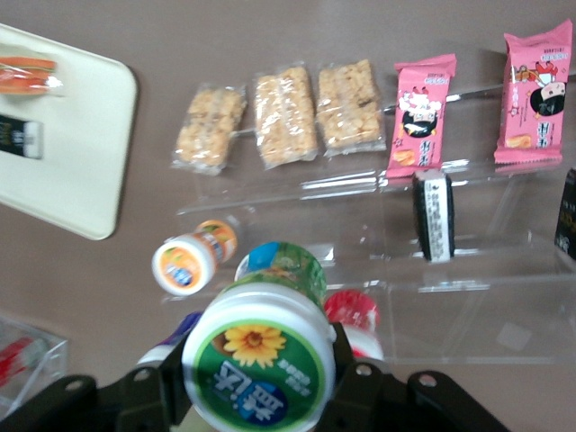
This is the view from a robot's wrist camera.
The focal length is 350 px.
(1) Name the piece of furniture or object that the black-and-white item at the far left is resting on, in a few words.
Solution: On a white tray
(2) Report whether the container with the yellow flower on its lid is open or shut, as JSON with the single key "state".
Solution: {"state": "shut"}
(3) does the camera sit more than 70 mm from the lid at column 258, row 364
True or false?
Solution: true
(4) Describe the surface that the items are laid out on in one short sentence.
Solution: The items are on a plain, greyish-brown surface.
